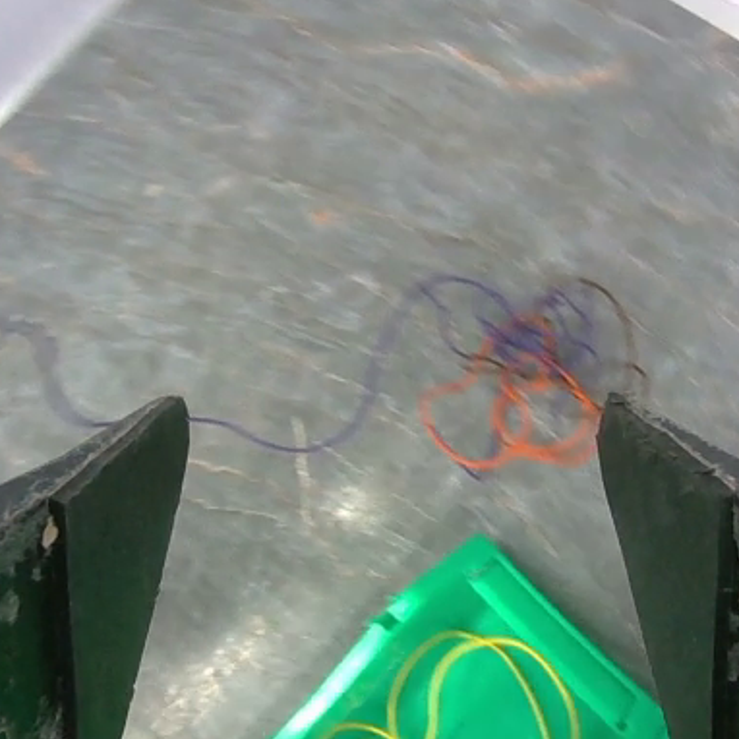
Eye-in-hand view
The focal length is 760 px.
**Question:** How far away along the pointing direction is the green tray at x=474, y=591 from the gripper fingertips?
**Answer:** About 5.3 centimeters.

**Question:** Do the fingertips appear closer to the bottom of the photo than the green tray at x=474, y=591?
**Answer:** No.

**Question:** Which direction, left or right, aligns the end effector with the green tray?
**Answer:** Right.

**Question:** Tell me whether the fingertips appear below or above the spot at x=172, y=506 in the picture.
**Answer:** Above.

